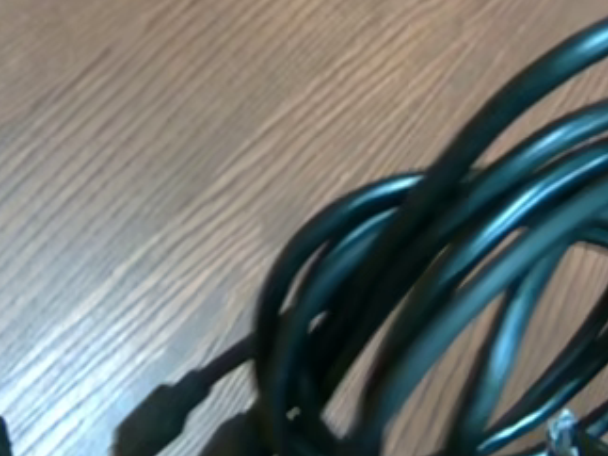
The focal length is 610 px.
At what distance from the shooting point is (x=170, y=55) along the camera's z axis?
44.4 centimetres

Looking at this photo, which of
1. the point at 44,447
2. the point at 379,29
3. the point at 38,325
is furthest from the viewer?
the point at 379,29

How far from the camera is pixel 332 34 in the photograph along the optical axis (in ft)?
1.625

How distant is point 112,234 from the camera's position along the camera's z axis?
0.376 metres

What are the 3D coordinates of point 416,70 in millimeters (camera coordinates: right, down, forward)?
(92, -128, 503)

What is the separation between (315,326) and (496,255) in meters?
0.035

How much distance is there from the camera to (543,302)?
440 millimetres

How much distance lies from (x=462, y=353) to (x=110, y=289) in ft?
0.752

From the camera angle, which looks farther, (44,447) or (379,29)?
(379,29)

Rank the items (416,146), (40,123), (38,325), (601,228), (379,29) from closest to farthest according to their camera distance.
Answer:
(601,228), (38,325), (40,123), (416,146), (379,29)

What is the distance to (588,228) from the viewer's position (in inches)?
3.72

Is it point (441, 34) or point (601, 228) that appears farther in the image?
point (441, 34)

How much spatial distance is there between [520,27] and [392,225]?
1.725 ft

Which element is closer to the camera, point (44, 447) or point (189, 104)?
point (44, 447)

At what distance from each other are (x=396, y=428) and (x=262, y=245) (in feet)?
0.464

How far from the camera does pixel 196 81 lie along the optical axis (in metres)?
0.441

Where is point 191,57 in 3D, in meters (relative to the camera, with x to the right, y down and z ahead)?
(-0.083, -0.125, 0.448)

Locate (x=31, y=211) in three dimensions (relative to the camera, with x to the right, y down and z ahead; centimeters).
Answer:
(-16.6, -1.0, 36.9)

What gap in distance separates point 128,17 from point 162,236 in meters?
0.177

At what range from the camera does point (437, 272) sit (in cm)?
9.3

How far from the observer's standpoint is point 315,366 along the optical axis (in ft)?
0.366

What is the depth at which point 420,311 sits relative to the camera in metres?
0.092

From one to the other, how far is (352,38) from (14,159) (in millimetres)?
275
